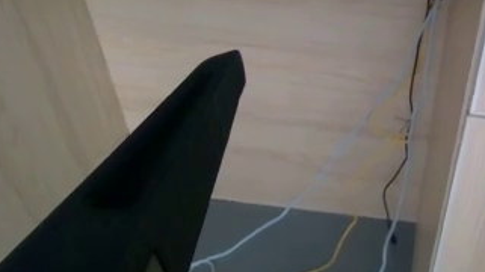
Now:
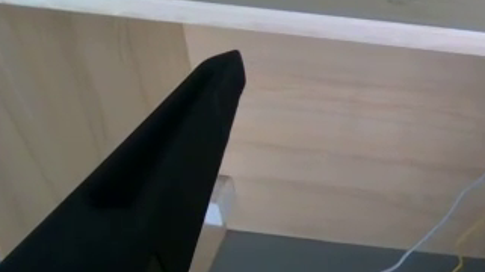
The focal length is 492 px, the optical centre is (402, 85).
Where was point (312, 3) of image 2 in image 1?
out of view
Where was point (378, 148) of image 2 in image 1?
[273, 108]
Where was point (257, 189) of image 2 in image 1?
hidden
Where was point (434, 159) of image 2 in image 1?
[325, 118]
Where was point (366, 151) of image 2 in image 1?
[263, 111]
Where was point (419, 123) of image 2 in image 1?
[305, 82]
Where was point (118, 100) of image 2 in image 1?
[4, 47]
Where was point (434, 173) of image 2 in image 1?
[327, 132]
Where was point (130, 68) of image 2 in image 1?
[17, 20]
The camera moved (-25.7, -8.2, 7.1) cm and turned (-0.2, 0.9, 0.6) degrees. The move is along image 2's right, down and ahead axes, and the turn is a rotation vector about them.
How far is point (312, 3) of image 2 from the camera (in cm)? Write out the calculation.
Match in image 1: out of view, so can't triangulate
Depth by eye: about 33.2 cm
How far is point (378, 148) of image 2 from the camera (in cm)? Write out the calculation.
Match in image 1: (273, 108)
Lens distortion: small
Without the rotation = (273, 108) rotated by (0.2, -0.9, -0.6) degrees = (265, 108)
Shift in x = 265 - 378 = -113 px
Pixels from centre = 265 - 402 = -137 px
Depth = (focal length * move right - pixels from centre * move ahead) / shift = (492 * (-25.7) - (-137) * 7.1) / (-113) = (-12644.4 - (-972.7)) / (-113) = -11671.7 / (-113) = 103.3 cm
